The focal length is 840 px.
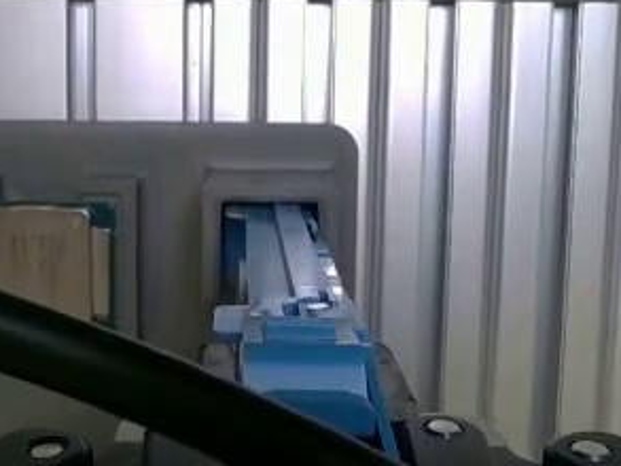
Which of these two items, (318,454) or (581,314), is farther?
(581,314)

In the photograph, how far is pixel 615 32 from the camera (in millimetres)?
279

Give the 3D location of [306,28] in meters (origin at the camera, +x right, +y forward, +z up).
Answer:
(-0.002, 0.273, 0.068)

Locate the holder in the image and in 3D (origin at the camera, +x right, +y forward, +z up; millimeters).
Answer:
[45,153], at (-87, 267, 26)

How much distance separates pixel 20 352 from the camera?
7.5 centimetres

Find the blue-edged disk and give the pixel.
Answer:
(291, 295)

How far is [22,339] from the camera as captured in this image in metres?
0.075

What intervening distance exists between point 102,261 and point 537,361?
0.150 metres

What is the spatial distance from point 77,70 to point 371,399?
193 mm

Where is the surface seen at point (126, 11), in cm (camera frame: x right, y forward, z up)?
(-6.1, 26.8, 7.3)

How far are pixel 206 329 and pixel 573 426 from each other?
0.130 m

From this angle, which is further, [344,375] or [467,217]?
[467,217]

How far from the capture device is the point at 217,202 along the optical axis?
0.248 m

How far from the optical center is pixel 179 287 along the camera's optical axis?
0.276 meters

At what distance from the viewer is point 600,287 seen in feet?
0.960

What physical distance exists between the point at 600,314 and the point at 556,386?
0.029 metres

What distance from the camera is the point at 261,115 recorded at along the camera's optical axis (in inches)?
10.84

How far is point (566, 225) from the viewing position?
0.946 ft

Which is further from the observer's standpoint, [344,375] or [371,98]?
[371,98]
